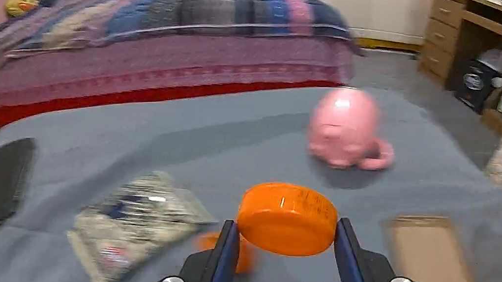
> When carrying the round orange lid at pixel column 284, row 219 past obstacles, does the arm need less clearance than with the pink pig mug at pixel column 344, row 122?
yes
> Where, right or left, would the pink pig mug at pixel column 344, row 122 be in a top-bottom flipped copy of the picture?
right
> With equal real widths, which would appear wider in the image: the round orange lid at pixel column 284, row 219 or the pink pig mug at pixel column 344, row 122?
the round orange lid
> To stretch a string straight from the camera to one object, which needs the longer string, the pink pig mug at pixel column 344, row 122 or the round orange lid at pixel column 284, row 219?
the pink pig mug
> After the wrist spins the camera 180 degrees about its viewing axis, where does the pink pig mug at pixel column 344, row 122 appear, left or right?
left
